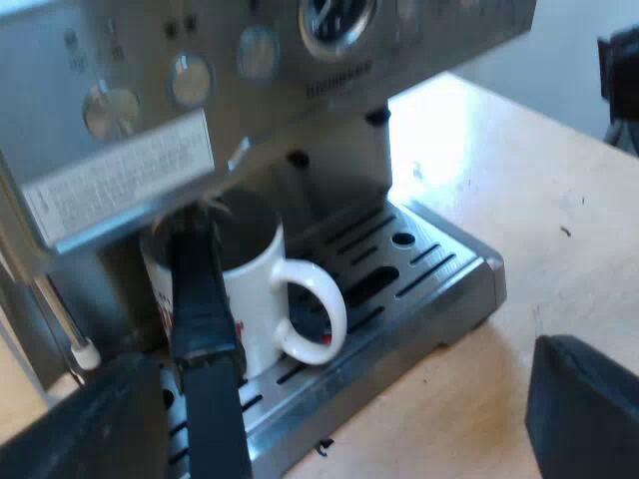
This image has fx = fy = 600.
Prompt: From this vantage point, how far off is pixel (122, 341)?
1. 272 millimeters
2. 405 millimeters
Response: 2. 405 millimeters

Prompt: Check whether the distance from the camera to pixel (411, 444) is below 800 millimeters.
1. No
2. Yes
Response: 2. Yes

Prompt: What distance separates the holder handle seen at (206, 339) from the camera?
1. 565 millimeters
2. 887 millimeters
3. 359 millimeters
4. 229 millimeters
Response: 4. 229 millimeters

Prompt: From this vantage point, how far off is pixel (390, 331)?
1. 415 millimeters
2. 209 millimeters
Response: 1. 415 millimeters

Prompt: Give me the depth of pixel (377, 96).
1. 293 millimeters
2. 447 millimeters
Response: 1. 293 millimeters

Prompt: Please tell me the depth of pixel (516, 262) as seen from the camera.
1. 932 millimeters
2. 543 millimeters
Response: 2. 543 millimeters

